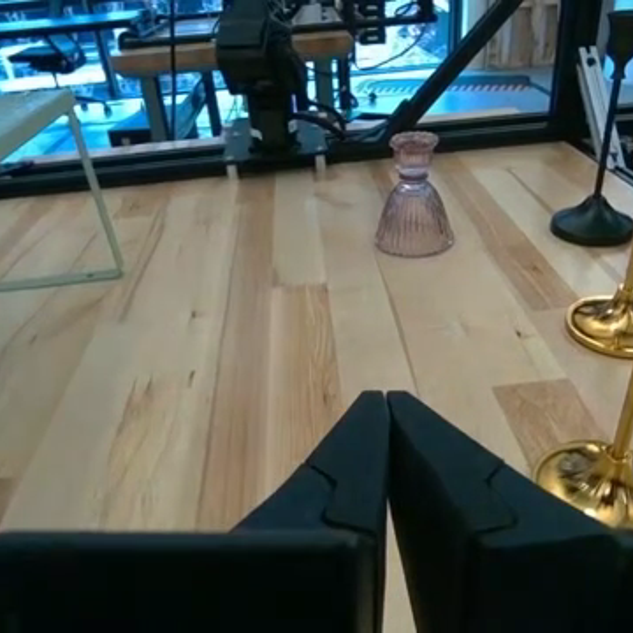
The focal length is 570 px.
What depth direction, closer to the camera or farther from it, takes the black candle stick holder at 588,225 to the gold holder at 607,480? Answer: Closer.
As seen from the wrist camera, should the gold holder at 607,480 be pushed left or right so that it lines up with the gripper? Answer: Left.
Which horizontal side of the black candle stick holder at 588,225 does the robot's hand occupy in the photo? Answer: Left.
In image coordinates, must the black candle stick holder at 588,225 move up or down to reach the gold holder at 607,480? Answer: Down.
